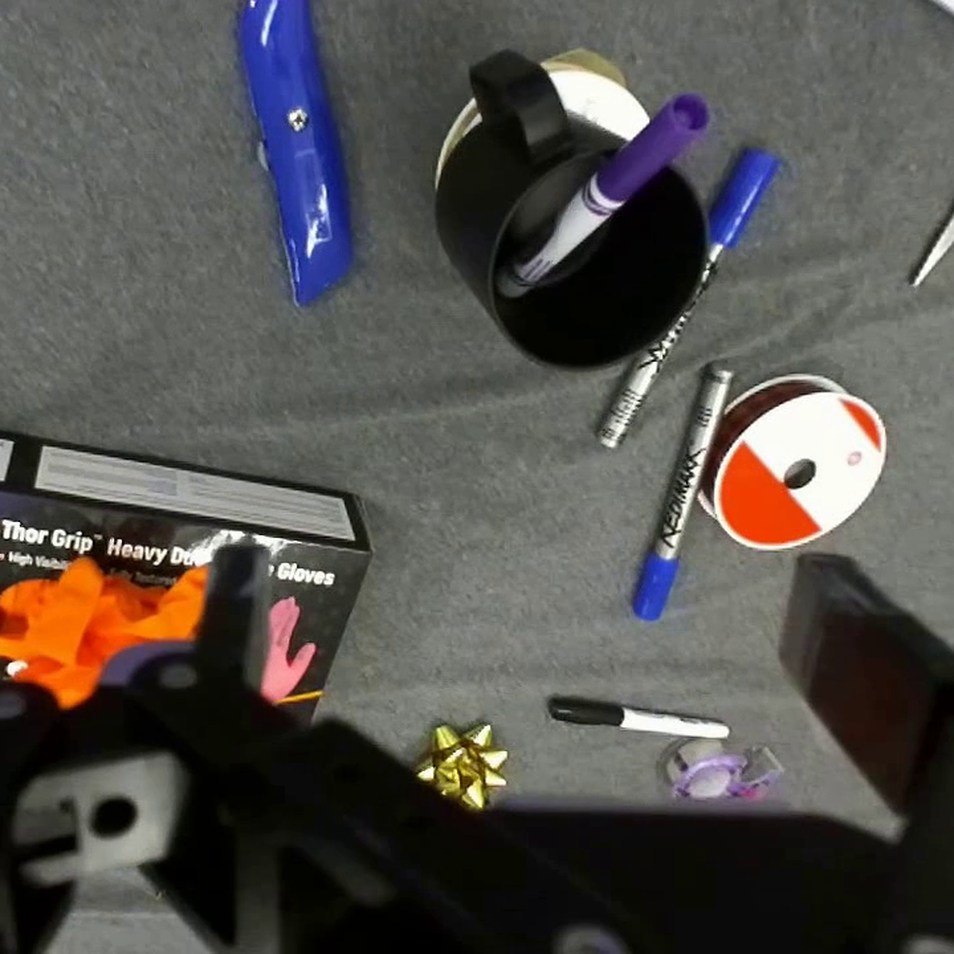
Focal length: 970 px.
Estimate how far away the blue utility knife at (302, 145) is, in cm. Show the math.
Actual size ~ 3.4 cm
Opposite edges: (261, 155), (338, 138)
Apparent size = sqrt((338 - 261)**2 + (155 - 138)**2) = 79 px
Depth = focal length * actual size / apparent size = 970 * 3.4 / 79 = 41.7 cm
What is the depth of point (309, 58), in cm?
40.4
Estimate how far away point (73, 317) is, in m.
0.452
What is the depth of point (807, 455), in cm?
53.4
